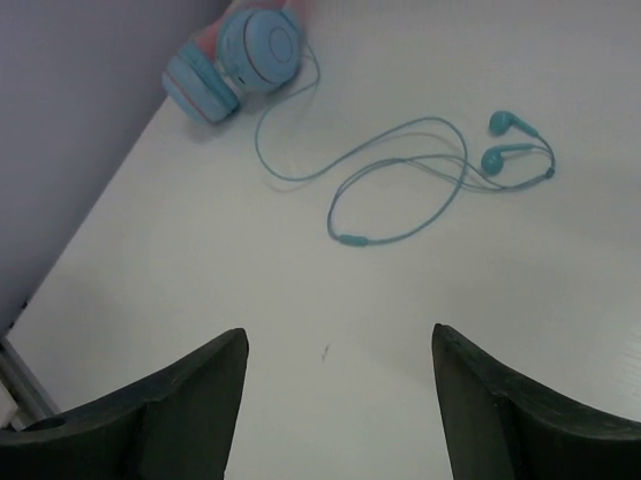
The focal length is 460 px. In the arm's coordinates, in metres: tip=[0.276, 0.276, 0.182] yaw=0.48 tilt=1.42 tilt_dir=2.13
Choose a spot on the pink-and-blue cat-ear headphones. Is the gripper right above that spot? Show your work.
Pink-and-blue cat-ear headphones: at (258, 40)
Where the gripper would land: (467, 429)
Error right in the image ≈ -0.131 m
Error up in the image ≈ 0.360 m
Image right, in the arm's axes = (cos(yaw), sin(yaw)) = (cos(0.48), sin(0.48)) = (0.887, 0.462)
Image up, in the arm's axes = (-sin(yaw), cos(yaw)) = (-0.462, 0.887)
Move = error right · image right + error up · image up = -0.131 · (0.887, 0.462) + 0.360 · (-0.462, 0.887) = (-0.283, 0.259) m
Target = tip + move = (0.276, 0.276) + (-0.283, 0.259) = (-0.007, 0.535) m
Distance to move = √((-0.283)² + 0.259²) = 0.384 m
Lined up (within 0.02 m)? 0.384 ≥ 0.02, so no
